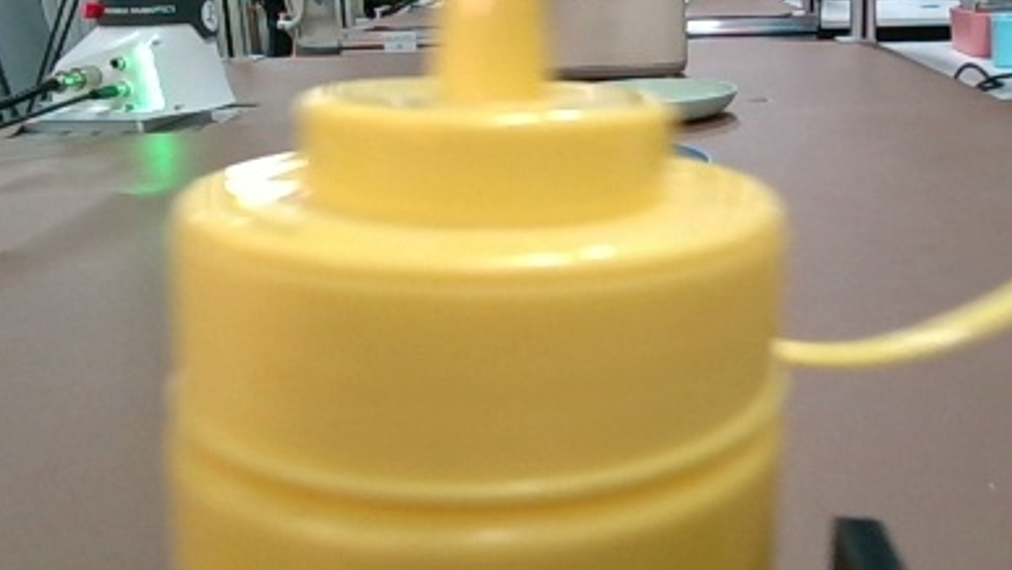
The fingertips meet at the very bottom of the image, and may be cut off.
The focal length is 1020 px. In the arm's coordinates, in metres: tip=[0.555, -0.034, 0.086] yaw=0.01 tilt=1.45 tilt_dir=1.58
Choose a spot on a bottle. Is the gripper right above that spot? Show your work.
Bottle: at (479, 383)
Going straight down, the gripper lands: below the picture
Gap right in the picture ≈ -0.001 m
Gap up in the picture ≈ -0.067 m, after correcting for the viewing angle (in raw pixels, the point is above the landing spot)
Picture right, in the arm's axes = (cos(yaw), sin(yaw)) = (cos(0.01), sin(0.01)) = (1.000, 0.010)
Picture up, in the arm's axes = (-sin(yaw), cos(yaw)) = (-0.010, 1.000)
Move = gap right · picture right + gap up · picture up = -0.001 · (1.000, 0.010) + (-0.067) · (-0.010, 1.000) = (0.000, -0.067) m
New position = tip + move = (0.555, -0.034) + (0.000, -0.067) = (0.555, -0.101) m
Distance to move = √(0.000² + (-0.067)²) = 0.067 m
Lined up (within 0.02 m)? 0.067 ≥ 0.02, so no
